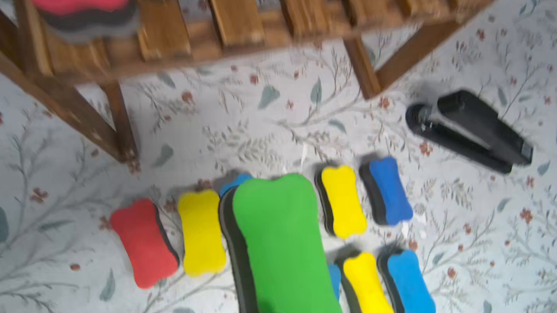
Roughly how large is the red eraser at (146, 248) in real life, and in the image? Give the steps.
Real span ≈ 6.5 cm
Edges: (129, 207), (160, 279)
Span in pixels = √((160 − 129)² + (279 − 207)²) = 78 px
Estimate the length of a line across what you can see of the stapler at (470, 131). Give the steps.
Real span ≈ 6.9 cm
Edges: (460, 154), (485, 102)
Span in pixels = √((485 − 460)² + (154 − 102)²) = 58 px
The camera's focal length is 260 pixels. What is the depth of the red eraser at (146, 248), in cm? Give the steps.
Depth = focal length × real span / span in pixels = 260 × 6.5 / 78 = 21.7 cm
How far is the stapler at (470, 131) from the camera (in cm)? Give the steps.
Depth = focal length × real span / span in pixels = 260 × 6.9 / 58 = 30.9 cm
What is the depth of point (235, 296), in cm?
25.5
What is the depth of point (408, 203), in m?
0.289
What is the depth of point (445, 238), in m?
0.316
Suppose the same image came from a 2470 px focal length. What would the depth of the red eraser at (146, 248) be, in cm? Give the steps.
Depth = focal length × real span / span in pixels = 2470 × 6.5 / 78 = 205.8 cm
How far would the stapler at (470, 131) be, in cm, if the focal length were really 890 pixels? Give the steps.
Depth = focal length × real span / span in pixels = 890 × 6.9 / 58 = 105.9 cm
